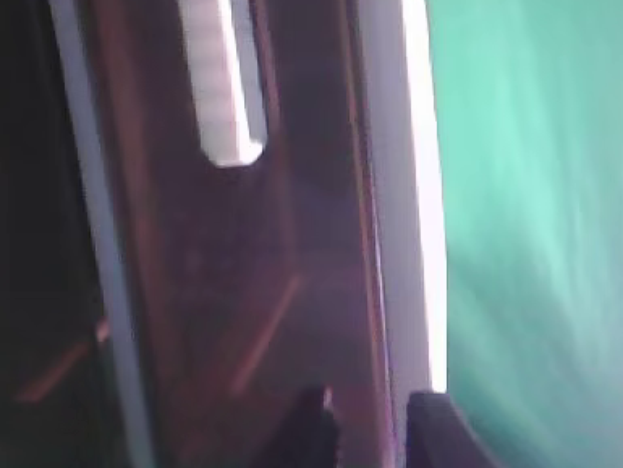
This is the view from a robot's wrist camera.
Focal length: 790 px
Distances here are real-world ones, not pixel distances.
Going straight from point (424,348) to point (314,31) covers 11 centimetres.
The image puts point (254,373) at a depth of 27 centimetres.
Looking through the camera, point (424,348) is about 26 centimetres away.
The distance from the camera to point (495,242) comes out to 49 centimetres.
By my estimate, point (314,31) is 23 centimetres from the camera.
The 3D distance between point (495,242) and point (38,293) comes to 30 centimetres.
